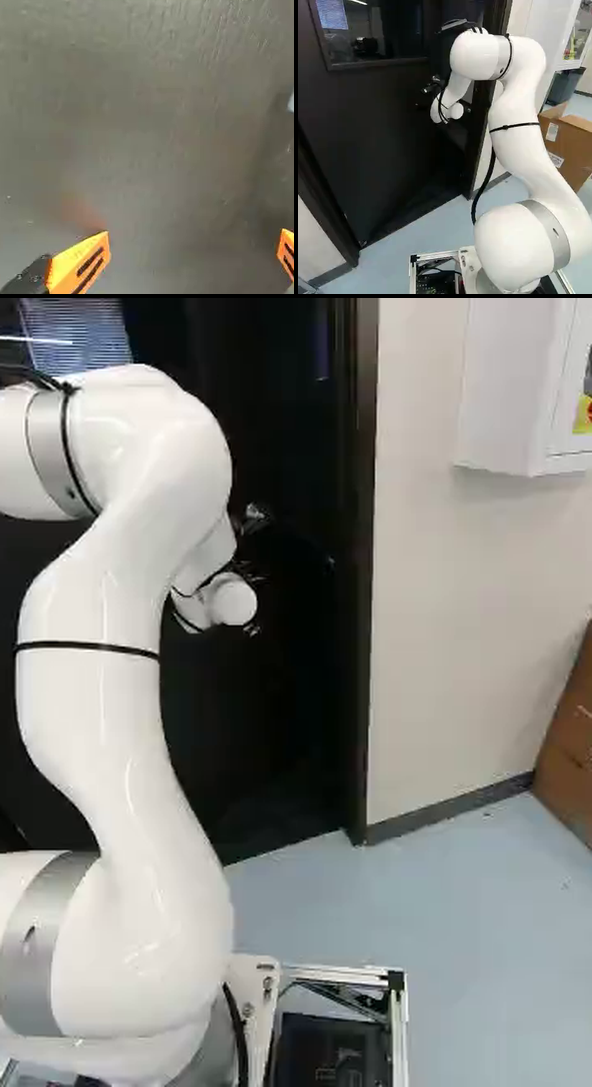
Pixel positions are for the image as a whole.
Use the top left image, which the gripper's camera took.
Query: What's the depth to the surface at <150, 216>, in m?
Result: 0.162 meters
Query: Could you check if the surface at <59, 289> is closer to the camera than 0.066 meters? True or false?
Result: false
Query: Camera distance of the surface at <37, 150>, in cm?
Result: 14.3 centimeters
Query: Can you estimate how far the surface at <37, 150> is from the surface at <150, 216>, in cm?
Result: 8.1 centimeters
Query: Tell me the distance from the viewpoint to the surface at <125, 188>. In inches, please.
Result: 6.0 inches
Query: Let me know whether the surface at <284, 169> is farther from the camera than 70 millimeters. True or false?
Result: true
